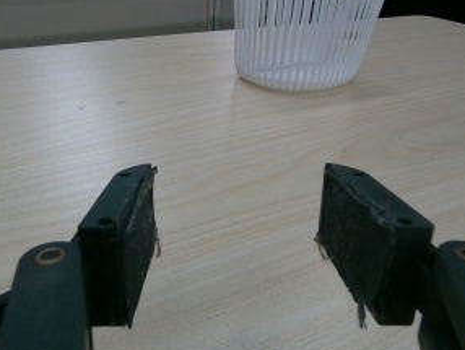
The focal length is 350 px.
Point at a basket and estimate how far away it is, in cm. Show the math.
Pixel: (306, 10)
Edge pixels: (236, 30), (373, 30)
Apparent size = 373 - 236 = 137 px
True size ≈ 11.9 cm
Depth = focal length * true size / apparent size = 350 * 11.9 / 137 = 30.4 cm
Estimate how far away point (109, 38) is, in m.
1.575
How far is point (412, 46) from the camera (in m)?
0.478
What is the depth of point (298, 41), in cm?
29.5
